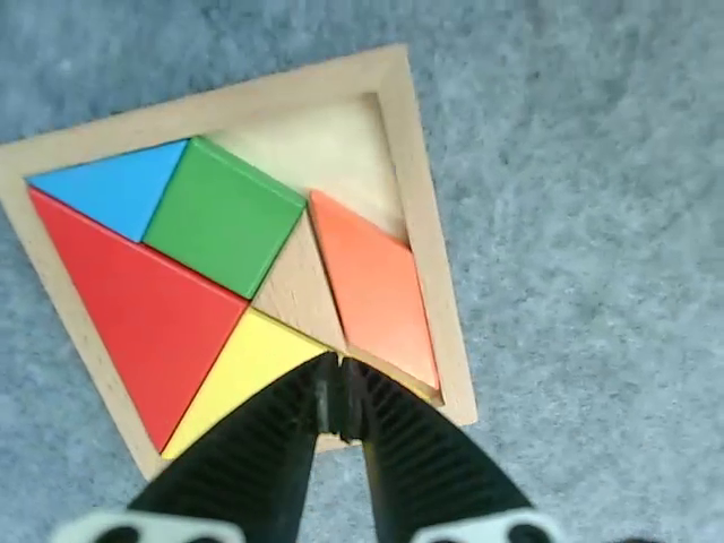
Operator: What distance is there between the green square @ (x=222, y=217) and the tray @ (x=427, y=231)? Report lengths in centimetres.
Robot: The distance is about 5.9 cm.
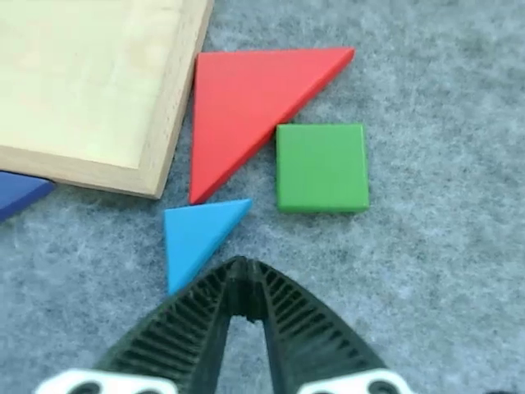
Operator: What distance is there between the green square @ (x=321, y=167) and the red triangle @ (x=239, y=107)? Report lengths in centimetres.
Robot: The distance is about 4.2 cm.
